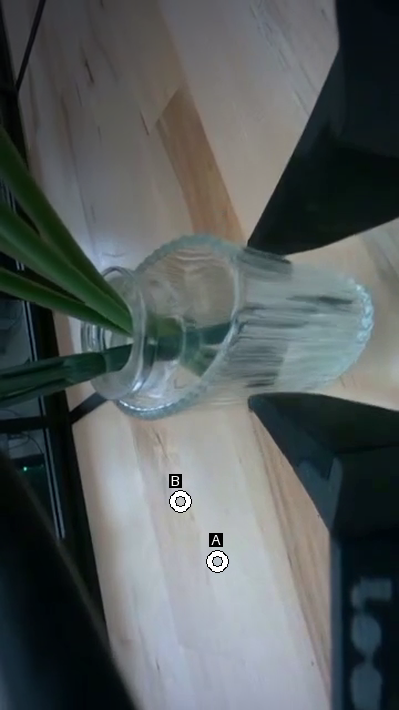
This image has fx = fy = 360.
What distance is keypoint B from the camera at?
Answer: 202 mm
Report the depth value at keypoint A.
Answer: 181 mm
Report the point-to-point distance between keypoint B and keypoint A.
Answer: 37 mm
